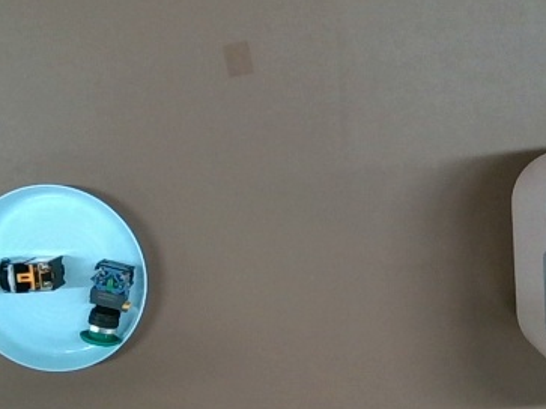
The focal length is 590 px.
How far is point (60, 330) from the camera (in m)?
0.58
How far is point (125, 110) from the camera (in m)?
0.55
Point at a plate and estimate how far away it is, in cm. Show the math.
Position in the image: (39, 220)
Edges: (51, 185), (51, 370)
Span in pixels = 370 - 185 = 185 px
True span ~ 18.3 cm
Distance from the camera = focal length * true span / span in pixels = 590 * 18.3 / 185 = 58.4 cm
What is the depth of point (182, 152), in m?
0.56
